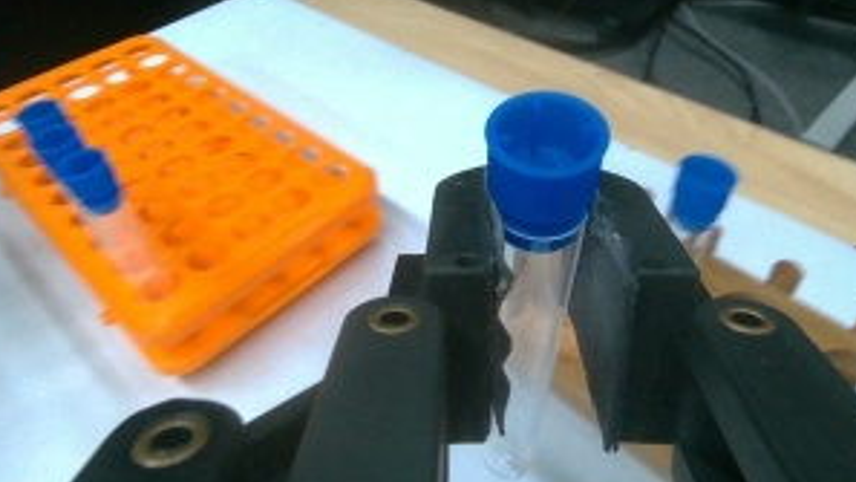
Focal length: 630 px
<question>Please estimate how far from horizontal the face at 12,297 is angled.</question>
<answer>Approx. 0°</answer>
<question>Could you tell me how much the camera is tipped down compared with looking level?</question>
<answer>Approx. 46°</answer>
